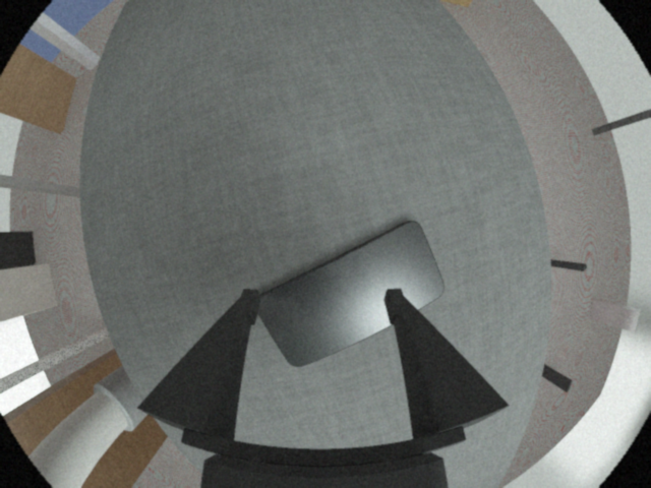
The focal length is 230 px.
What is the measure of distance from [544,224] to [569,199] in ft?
6.09

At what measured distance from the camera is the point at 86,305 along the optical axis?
963mm

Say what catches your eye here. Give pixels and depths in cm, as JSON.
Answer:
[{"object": "phone", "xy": [350, 295], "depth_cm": 17.3}]

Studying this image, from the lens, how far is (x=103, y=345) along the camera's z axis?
97.8 centimetres

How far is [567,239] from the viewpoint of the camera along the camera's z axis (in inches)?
40.23

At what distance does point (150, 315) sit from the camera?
0.584 feet

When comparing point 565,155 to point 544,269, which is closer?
point 544,269

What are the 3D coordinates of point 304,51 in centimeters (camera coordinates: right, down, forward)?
(-2.1, -19.4, 17.1)

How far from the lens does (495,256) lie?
183mm

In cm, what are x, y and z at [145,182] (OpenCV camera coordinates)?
(-18.0, -6.2, 17.3)

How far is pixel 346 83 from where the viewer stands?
0.17 meters

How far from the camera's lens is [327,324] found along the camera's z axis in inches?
6.83

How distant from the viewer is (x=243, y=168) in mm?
175

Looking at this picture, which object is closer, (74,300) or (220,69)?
(220,69)

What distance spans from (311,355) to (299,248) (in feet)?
0.29

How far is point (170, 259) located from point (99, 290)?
0.458 ft

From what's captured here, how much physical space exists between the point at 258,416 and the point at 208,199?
223mm
